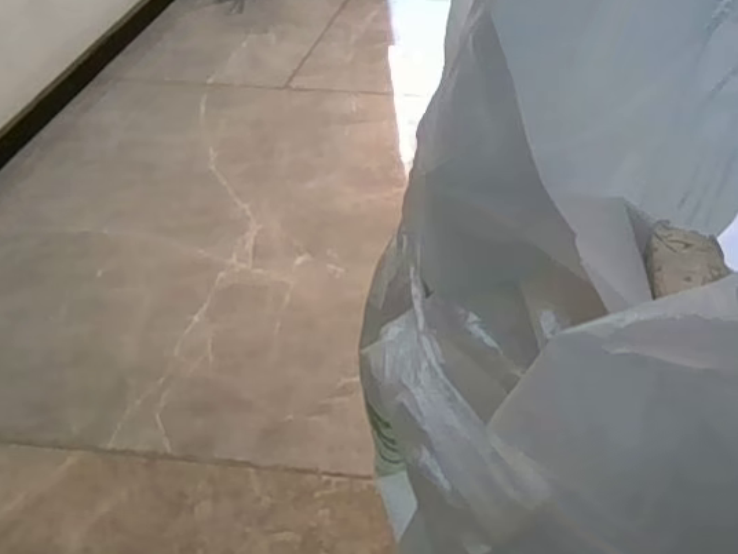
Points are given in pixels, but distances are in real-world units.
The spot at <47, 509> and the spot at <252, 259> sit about 43.7 cm from each other.
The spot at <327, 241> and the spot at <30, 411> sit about 43.4 cm from each other.
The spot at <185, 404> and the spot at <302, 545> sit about 26.3 cm from each other.
